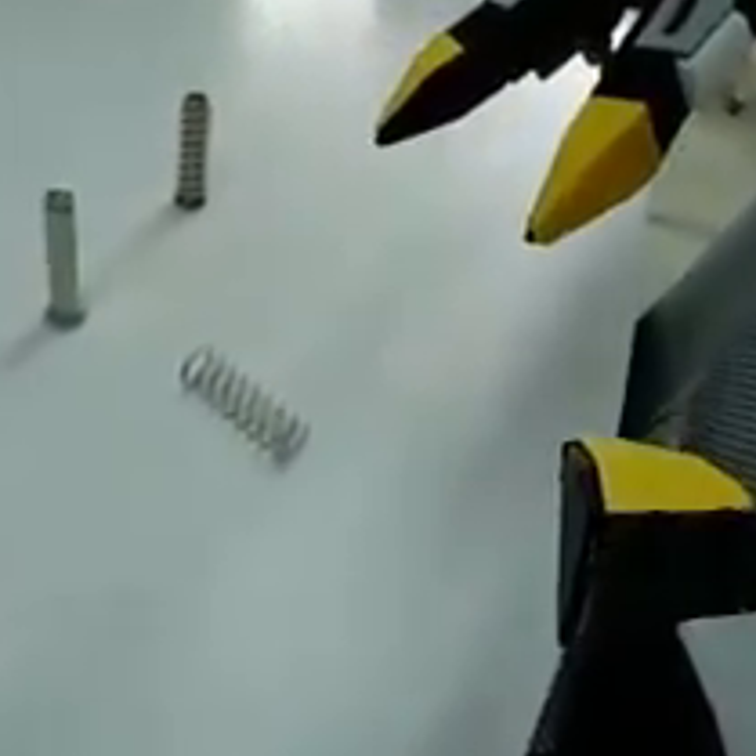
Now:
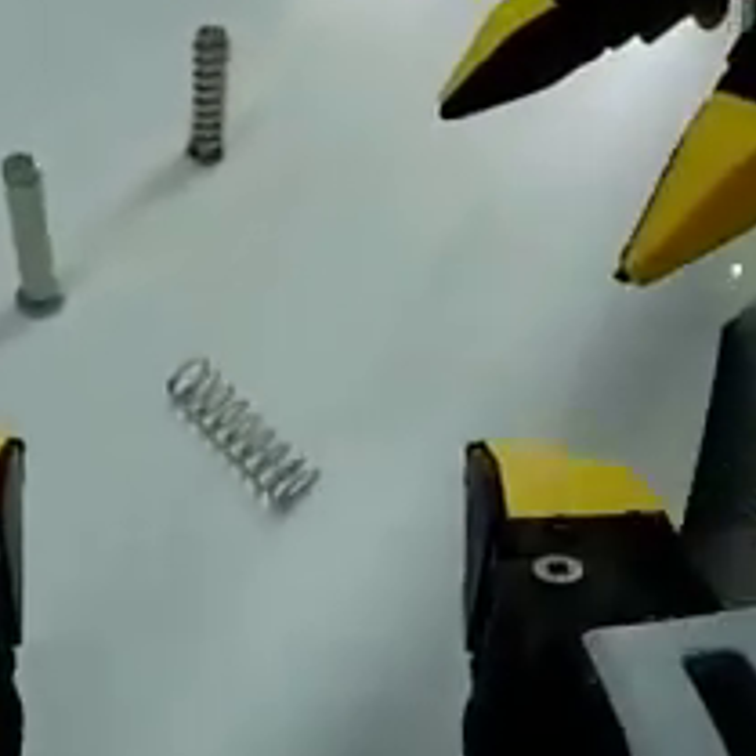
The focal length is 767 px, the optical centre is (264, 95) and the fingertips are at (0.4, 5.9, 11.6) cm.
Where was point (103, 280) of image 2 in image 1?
[115, 299]
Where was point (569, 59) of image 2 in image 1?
[479, 93]
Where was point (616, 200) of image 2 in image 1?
[528, 191]
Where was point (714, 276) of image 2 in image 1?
[630, 275]
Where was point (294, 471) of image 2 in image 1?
[291, 431]
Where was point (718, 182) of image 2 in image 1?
[594, 158]
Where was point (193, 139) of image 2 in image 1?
[179, 189]
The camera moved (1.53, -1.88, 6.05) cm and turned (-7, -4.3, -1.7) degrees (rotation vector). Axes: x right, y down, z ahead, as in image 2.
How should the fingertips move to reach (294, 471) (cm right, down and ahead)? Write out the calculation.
Same point in image 1: (291, 431)
Lens distortion: significant, but it mostly cancels in the depth
Without the rotation = (291, 431) rotated by (7, 4.3, 1.7) degrees = (338, 327)
Disparity in y = 327 - 471 = -144 px
Pixels from centre = 327 - 95 = 232 px
Depth = (focal length * move down - pixels from centre * move ahead) / disparity = (767 * (-1.88) - 232 * 6.05) / (-144) = (-1441.96 - 1403.6) / (-144) = -2845.56 / (-144) = 19.8 cm
Right of the camera ≈ 0.8 cm
Down from the camera ≈ 10.7 cm
From the fingertips = (right, down, depth) - fingertips = (0.8, 10.7, 19.8) - (0.4, 5.9, 11.6) = (0.4, 4.8, 8.2) cm
Between the fingers? no
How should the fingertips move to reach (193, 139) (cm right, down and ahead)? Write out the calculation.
Same point in image 1: (179, 189)
Lens distortion: small
Without the rotation = (179, 189) rotated by (7, 4.3, 1.7) degrees = (236, 93)
Disparity in y = 93 - 139 = -46 px
Pixels from centre = 93 - 95 = -2 px
Depth = (focal length * move down - pixels from centre * move ahead) / disparity = (767 * (-1.88) - (-2) * 6.05) / (-46) = (-1441.96 - (-12.1)) / (-46) = -1429.86 / (-46) = 31.1 cm
Right of the camera = (x - centre x) * depth / focal length = (193 - 264) * 31.1 / 767 = -2.9 cm
Down from the camera = (y - centre y) * depth / focal length = (139 - 95) * 31.1 / 767 = 1.8 cm
From the fingertips = (right, down, depth) - fingertips = (-2.9, 1.8, 31.1) - (0.4, 5.9, 11.6) = (-3.3, -4.1, 19.5) cm
Between the fingers? no
